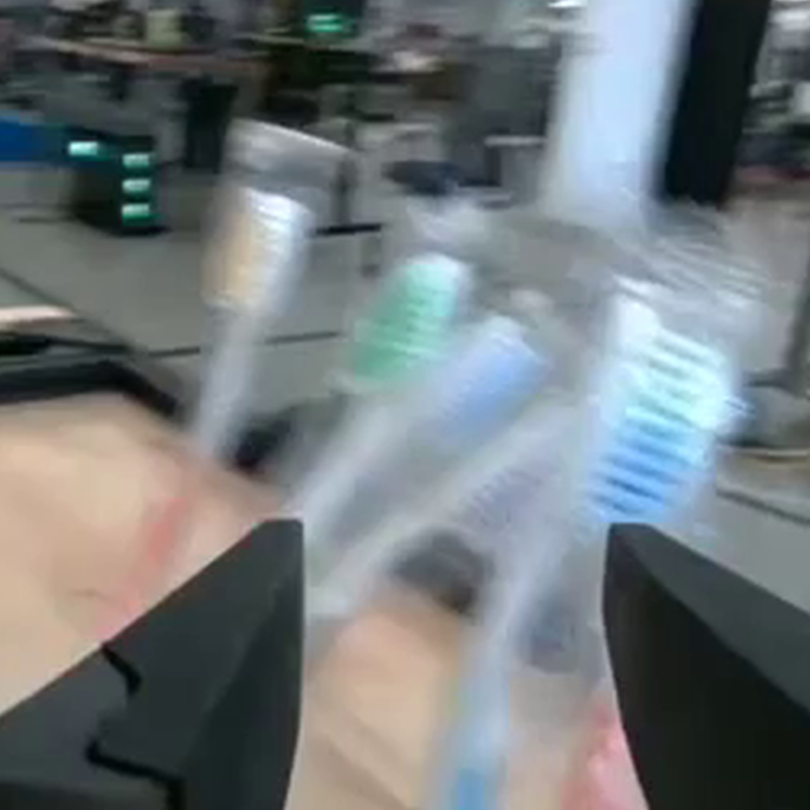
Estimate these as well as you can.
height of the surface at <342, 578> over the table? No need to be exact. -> It's 12 cm up.
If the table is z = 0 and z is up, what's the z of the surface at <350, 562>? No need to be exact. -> It's 12 cm up.
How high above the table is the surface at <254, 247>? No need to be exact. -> Its height is 17 cm.
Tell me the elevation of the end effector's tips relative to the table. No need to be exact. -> The tips are 17 cm up.
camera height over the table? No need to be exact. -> The camera is at 22 cm.
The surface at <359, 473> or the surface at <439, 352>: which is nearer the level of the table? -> The surface at <359, 473> is lower.
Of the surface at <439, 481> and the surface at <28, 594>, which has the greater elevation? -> It's the surface at <439, 481>.
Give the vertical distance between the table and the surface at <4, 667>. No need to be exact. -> Its height is 0 cm.
